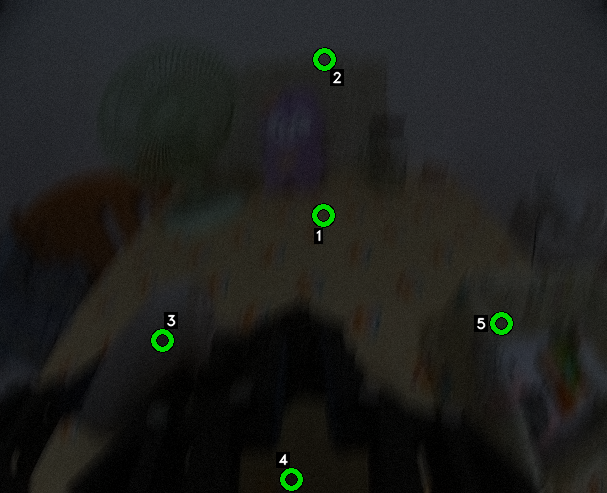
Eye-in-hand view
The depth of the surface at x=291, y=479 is fourteen centimetres.
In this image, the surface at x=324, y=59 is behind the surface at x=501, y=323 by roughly thirty-one centimetres.
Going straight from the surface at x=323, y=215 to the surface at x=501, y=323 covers thirty-three centimetres.
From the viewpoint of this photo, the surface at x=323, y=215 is forty-five centimetres away.
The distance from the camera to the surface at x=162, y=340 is ten centimetres.
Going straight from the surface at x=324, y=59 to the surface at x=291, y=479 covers sixty-eight centimetres.
